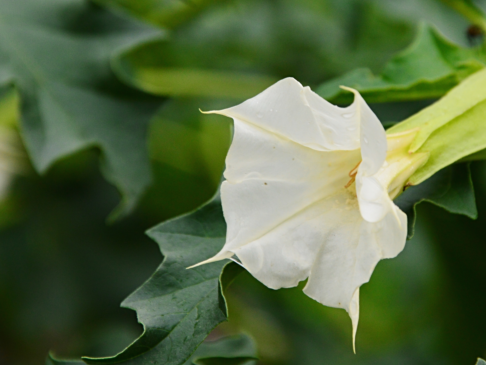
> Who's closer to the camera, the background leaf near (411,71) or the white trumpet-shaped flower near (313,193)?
the white trumpet-shaped flower
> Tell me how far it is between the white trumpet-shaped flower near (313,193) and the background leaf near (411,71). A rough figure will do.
about 3 in
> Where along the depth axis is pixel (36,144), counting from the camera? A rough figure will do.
about 11 in
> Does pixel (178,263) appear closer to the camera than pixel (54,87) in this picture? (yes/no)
yes
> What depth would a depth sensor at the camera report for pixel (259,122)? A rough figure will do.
about 8 in
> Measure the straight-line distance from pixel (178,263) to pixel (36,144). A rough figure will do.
about 3 in
